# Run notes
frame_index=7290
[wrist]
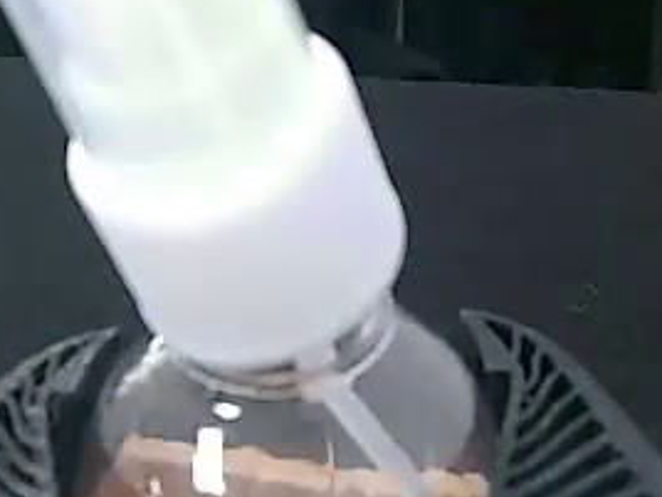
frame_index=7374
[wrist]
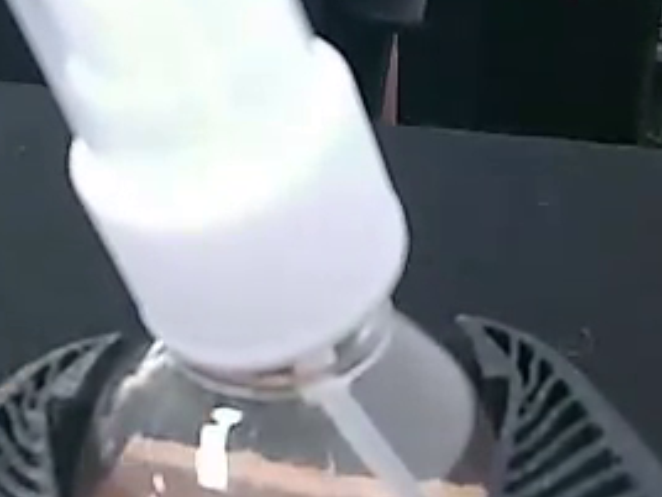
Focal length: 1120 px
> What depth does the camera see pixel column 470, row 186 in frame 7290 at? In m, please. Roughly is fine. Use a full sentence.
The estimated depth of pixel column 470, row 186 in frame 7290 from the camera is 0.32 meters.
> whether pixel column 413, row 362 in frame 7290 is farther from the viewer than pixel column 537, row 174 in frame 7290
no
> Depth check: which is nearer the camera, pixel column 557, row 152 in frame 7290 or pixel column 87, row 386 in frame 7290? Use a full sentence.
Of pixel column 557, row 152 in frame 7290 and pixel column 87, row 386 in frame 7290, the camera is closer to pixel column 87, row 386 in frame 7290.
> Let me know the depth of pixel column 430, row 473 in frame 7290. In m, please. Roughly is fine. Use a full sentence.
Pixel column 430, row 473 in frame 7290 sits 0.11 meters from the camera.
